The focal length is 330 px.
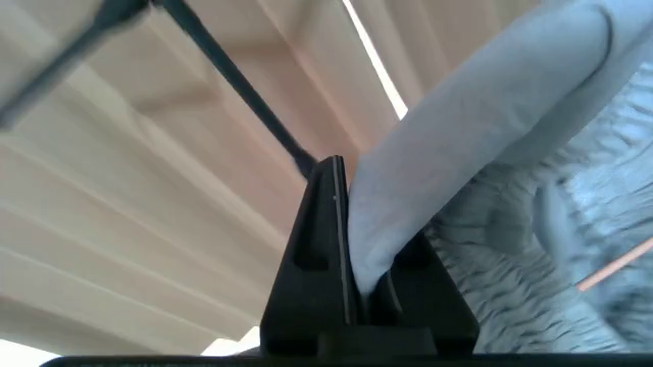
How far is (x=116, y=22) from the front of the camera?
1.138 feet

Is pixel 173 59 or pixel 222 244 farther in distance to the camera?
pixel 222 244

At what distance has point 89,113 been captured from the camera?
1.950ft

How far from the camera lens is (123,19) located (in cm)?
34.4

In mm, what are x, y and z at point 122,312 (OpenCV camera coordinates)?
(-612, 399, 1010)

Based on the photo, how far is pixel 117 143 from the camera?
0.642 m

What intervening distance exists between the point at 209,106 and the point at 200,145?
0.290ft

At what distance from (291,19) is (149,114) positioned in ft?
0.995

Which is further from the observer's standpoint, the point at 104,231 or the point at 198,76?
the point at 104,231

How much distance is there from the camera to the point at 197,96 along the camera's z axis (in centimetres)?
58.7

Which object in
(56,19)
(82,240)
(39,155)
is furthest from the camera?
(82,240)

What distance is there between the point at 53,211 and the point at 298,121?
578 millimetres

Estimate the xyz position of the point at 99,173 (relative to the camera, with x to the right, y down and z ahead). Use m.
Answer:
(-0.462, -0.019, 0.683)

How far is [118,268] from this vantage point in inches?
34.66

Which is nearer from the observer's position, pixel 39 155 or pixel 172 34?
pixel 172 34

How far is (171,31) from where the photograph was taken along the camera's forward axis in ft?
1.659

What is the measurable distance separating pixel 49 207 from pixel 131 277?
0.299 metres

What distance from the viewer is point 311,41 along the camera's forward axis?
0.545 m

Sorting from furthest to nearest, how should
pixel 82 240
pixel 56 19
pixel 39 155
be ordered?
pixel 82 240 → pixel 39 155 → pixel 56 19

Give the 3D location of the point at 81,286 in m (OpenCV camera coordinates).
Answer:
(-0.640, 0.278, 0.874)

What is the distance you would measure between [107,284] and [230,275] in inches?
12.85

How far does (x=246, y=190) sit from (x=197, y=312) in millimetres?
612

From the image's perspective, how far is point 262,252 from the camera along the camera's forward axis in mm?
931
